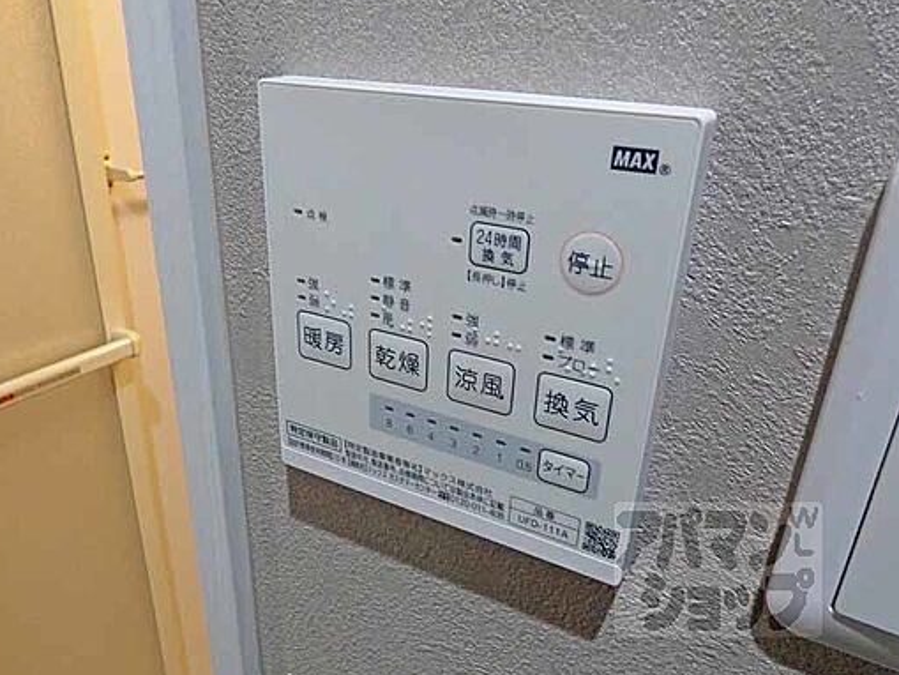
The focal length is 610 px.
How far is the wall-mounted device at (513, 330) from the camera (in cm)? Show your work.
Opposite edges: (571, 97), (574, 572)
Actual size ≈ 13.4 cm
Apparent size = √((574 − 571)² + (572 − 97)²) = 475 px
Depth = focal length × actual size ÷ apparent size = 610 × 13.4 ÷ 475 = 17.2 cm
